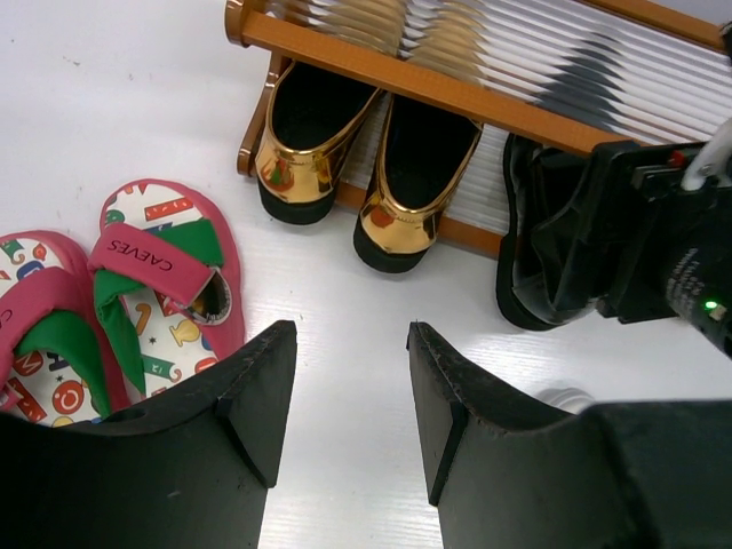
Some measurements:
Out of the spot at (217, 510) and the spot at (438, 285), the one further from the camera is the spot at (438, 285).
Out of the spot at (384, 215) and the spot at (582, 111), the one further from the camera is the spot at (582, 111).
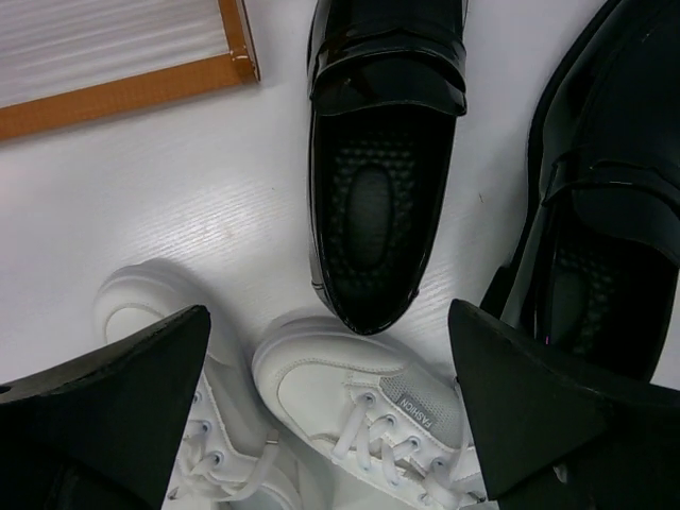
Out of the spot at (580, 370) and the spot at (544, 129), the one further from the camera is the spot at (544, 129).
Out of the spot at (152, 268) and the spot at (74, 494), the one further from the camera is the spot at (152, 268).
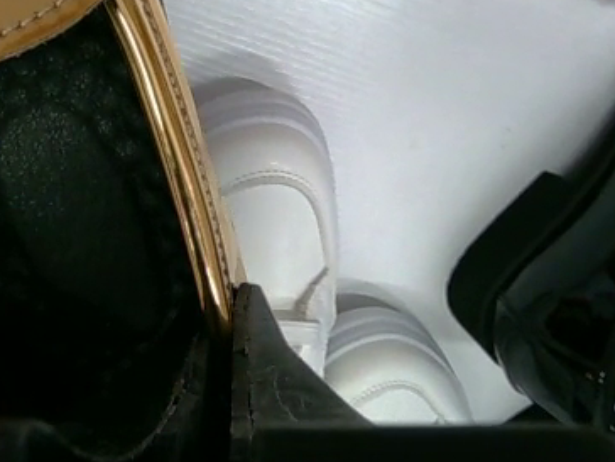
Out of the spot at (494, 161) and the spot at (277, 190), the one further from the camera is the spot at (494, 161).
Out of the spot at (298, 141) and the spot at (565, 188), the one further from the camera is the spot at (565, 188).
